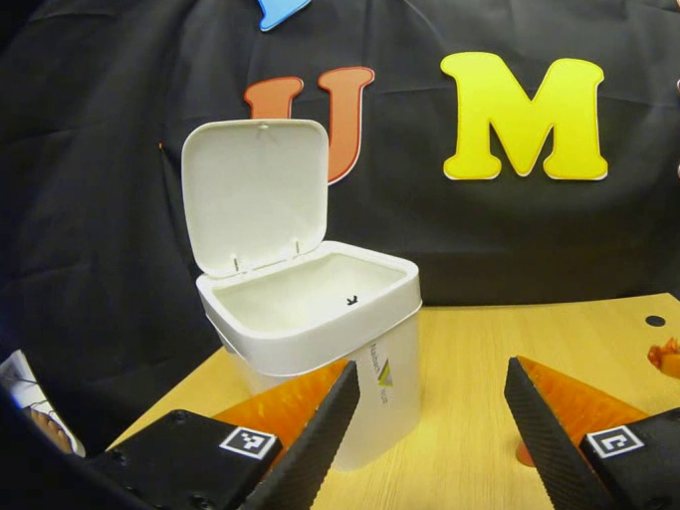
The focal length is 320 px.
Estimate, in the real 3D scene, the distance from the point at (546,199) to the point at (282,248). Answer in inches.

20.0

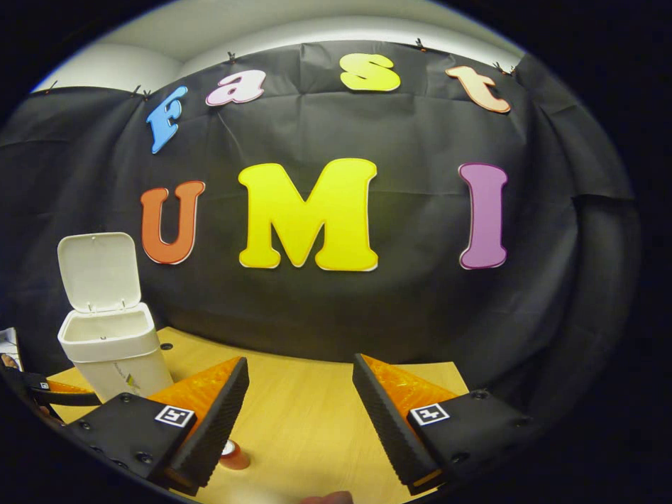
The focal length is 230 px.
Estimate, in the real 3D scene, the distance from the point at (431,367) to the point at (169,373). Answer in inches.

28.4

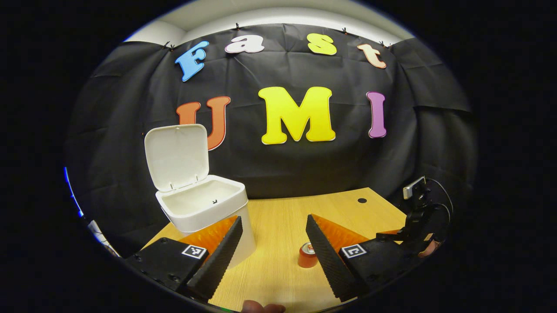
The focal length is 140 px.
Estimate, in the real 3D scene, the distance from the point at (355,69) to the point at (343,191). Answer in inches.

31.8

